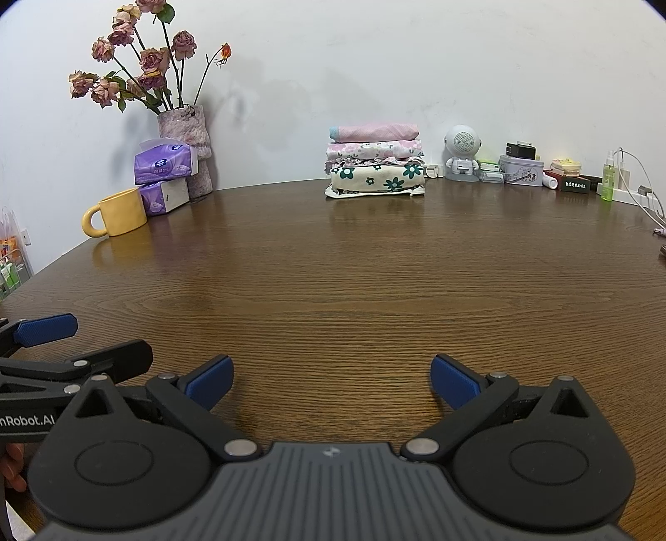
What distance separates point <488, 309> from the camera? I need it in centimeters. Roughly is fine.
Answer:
21
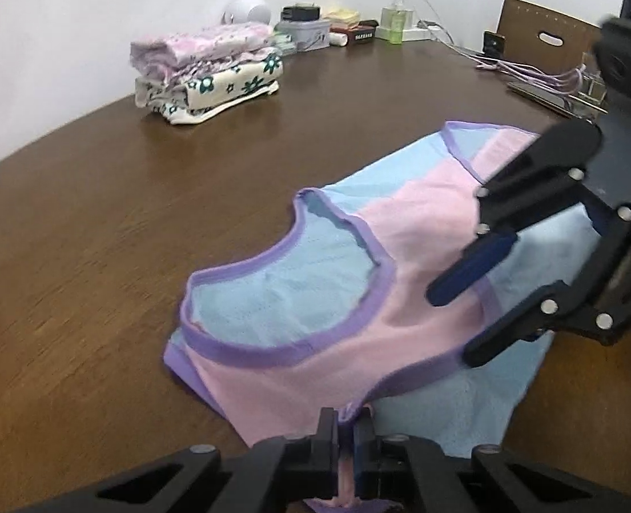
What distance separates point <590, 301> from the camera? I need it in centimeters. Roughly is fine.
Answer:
17
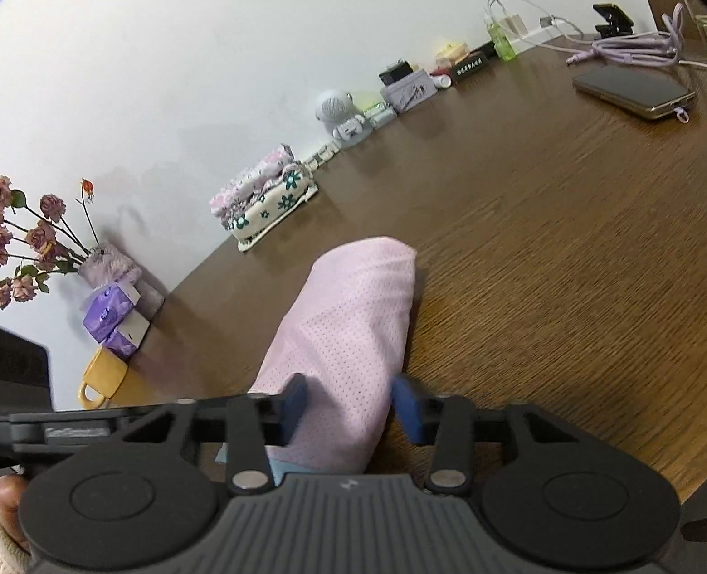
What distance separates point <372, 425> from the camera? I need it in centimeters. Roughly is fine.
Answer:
13
